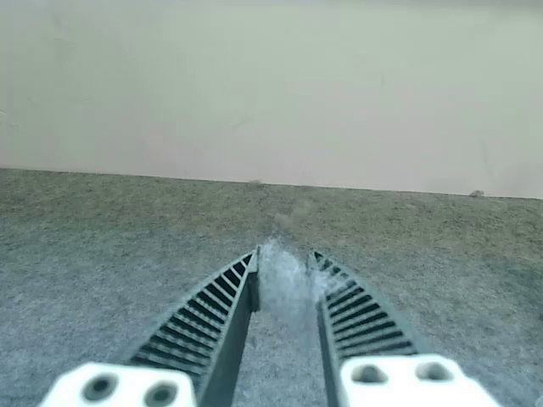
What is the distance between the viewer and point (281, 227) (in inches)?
16.41

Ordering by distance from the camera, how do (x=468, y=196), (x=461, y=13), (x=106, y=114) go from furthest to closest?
(x=468, y=196)
(x=106, y=114)
(x=461, y=13)

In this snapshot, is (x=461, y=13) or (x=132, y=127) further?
(x=132, y=127)

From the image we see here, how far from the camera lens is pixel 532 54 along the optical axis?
38.6cm

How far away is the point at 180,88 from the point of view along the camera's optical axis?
0.41 metres

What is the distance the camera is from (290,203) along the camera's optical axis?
0.47 metres

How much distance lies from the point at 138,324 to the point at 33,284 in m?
0.11

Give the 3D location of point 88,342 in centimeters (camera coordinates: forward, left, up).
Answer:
(27.0, 12.8, -10.0)

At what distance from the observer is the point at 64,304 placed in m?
0.30

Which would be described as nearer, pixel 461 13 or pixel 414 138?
pixel 461 13

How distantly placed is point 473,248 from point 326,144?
18.8cm

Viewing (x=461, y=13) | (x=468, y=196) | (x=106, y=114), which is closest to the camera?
(x=461, y=13)

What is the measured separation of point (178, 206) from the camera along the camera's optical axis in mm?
450

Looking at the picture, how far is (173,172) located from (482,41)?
35.8 cm

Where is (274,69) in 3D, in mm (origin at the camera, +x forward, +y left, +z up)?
(403, -4, 138)

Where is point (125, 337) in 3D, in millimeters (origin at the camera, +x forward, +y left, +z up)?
(275, 104, -98)

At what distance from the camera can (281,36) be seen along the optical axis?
389 mm

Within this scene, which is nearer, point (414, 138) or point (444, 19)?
point (444, 19)

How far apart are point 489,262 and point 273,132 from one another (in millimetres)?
256

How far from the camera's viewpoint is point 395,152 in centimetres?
43.8

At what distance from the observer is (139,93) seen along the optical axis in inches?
16.39

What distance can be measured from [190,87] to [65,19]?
137 mm

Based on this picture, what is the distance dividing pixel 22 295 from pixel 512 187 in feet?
1.69
